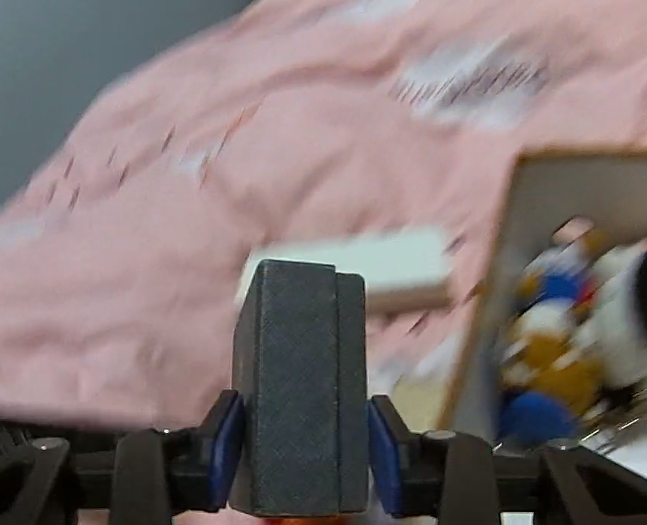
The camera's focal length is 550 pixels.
How far away does point (467, 114) sit from the point where this was shot in millimetres? Roughly is fine. Digits only.
536
How far away does point (130, 174) sit from the point where this was shot in millimetres? Roughly is fine. Digits only.
581
How far away does point (205, 218) sit from the point where this was shot in millimetres? Roughly is fine. Digits only.
443
How far away does point (581, 310) sit from the point where this was shot in millimetres? Roughly is fine. Digits only.
298
How far away does point (102, 126) sit from the point where this was shot in millimetres? Roughly is fine. Digits only.
670
How far away does point (630, 301) sit from the point where this was shot in millimetres? Roughly is fine. Digits only.
257
Under 600 mm from the camera, point (301, 157)?
yes
